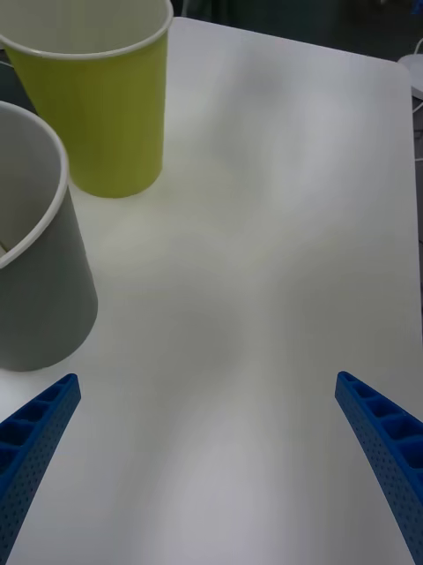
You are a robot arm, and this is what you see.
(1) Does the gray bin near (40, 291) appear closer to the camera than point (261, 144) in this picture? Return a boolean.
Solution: true
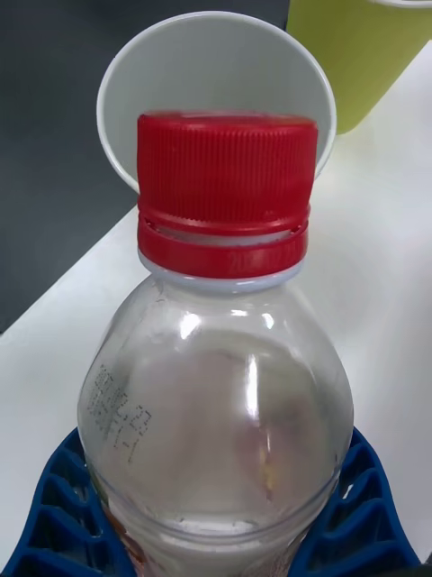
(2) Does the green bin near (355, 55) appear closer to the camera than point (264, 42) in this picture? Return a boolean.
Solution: false
